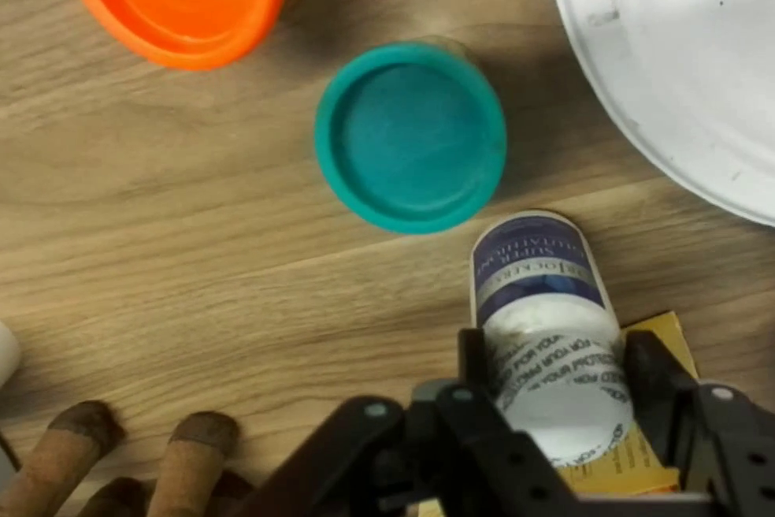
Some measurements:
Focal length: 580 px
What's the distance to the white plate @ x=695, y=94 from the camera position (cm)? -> 18.1 centimeters.
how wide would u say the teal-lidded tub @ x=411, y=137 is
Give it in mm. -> Around 50 millimeters across.
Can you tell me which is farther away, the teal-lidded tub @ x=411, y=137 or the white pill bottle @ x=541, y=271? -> The white pill bottle is further.
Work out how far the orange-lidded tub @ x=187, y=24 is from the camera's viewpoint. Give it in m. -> The orange-lidded tub @ x=187, y=24 sits about 0.143 meters away.
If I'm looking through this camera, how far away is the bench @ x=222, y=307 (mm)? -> Maybe 257 millimeters.
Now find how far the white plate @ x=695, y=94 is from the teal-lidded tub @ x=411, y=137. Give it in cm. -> Straight line: 9.4 centimeters.
